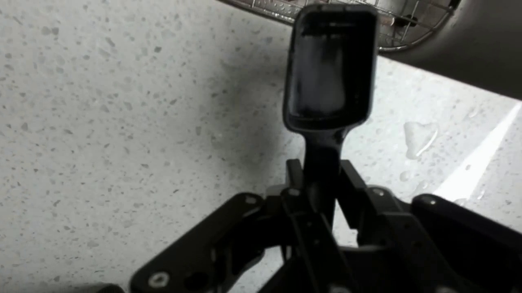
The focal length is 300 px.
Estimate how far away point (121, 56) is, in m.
0.15
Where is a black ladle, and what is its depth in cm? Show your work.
Pixel: (332, 77)
Edges: (283, 107), (368, 116)
Size in pixels = sqrt((368 - 283)^2 + (116 - 107)^2) = 85 px
True size ≈ 3.9 cm
Depth = focal length * true size / size in pixels = 300 * 3.9 / 85 = 13.8 cm
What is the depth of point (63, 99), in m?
0.15
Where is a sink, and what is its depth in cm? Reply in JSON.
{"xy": [481, 53], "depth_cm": 33.6}
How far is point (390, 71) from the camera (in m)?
0.17
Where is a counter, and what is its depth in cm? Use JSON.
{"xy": [122, 122], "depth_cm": 16.0}
